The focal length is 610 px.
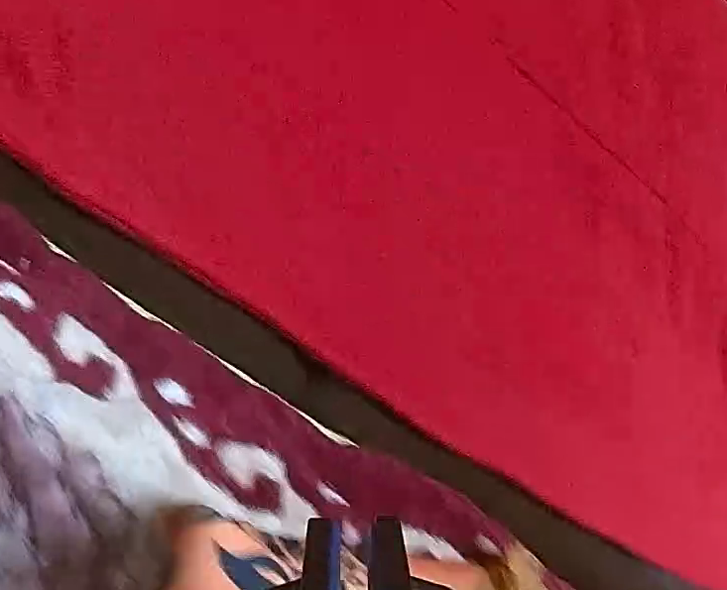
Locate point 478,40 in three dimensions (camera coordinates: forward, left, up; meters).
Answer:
(0.311, -0.063, 0.141)

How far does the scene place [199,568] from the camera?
0.653 feet

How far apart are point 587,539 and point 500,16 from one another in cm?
40.7

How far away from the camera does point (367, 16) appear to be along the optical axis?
0.956 ft

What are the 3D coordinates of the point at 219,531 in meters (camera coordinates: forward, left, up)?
(0.214, 0.054, -0.089)

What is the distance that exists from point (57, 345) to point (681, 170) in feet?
1.312

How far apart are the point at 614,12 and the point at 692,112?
0.094 meters

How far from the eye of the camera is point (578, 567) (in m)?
0.469

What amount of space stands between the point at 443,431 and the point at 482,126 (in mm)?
195

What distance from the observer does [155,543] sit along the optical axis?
0.219m

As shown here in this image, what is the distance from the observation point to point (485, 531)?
372 millimetres

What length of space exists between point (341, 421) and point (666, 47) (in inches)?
13.21

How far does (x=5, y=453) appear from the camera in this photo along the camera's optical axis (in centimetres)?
19.2

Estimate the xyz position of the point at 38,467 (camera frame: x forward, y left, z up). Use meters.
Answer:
(0.200, 0.123, -0.063)

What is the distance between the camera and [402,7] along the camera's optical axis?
296 mm

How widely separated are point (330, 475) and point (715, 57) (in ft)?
1.304

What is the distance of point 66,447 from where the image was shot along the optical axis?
0.711 ft

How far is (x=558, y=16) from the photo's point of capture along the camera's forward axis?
324mm
